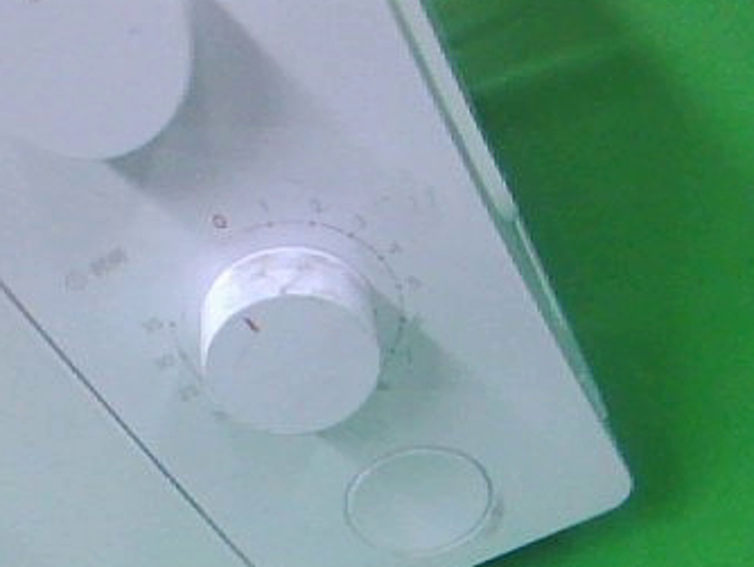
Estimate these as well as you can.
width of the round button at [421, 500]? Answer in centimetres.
3.4

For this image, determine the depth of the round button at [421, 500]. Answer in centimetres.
26.0

